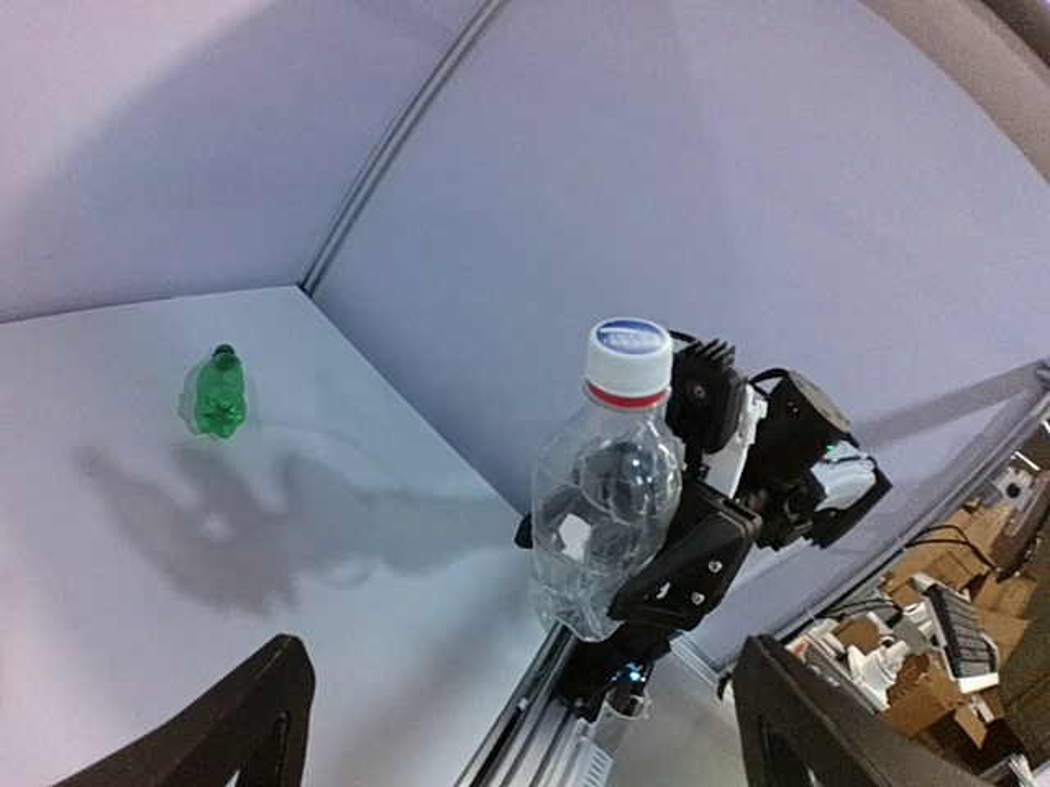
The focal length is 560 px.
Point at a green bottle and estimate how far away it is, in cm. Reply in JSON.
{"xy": [220, 409], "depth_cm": 55.4}
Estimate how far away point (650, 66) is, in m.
0.71
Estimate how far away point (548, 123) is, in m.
0.78
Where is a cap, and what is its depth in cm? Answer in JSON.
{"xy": [629, 348], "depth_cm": 18.1}
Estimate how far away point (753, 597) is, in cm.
80.9
